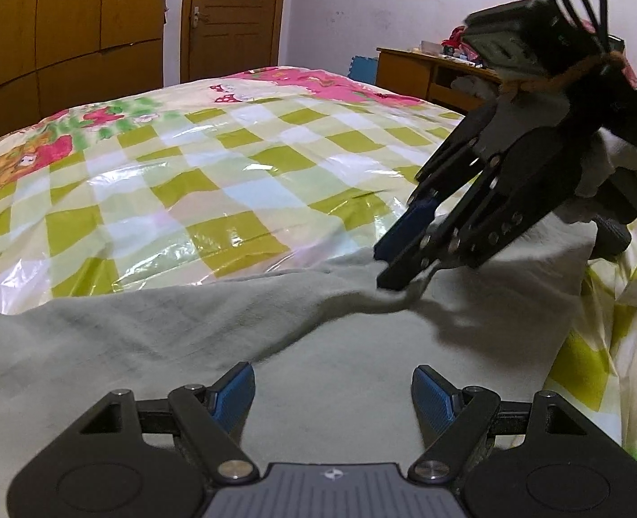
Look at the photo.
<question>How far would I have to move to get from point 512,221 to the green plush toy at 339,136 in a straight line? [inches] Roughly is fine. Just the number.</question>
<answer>Not in frame.</answer>
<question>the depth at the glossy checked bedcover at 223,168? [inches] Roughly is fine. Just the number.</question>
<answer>13</answer>
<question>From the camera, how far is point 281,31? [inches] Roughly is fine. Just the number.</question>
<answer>100</answer>
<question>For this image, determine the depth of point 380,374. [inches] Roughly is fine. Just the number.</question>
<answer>6</answer>
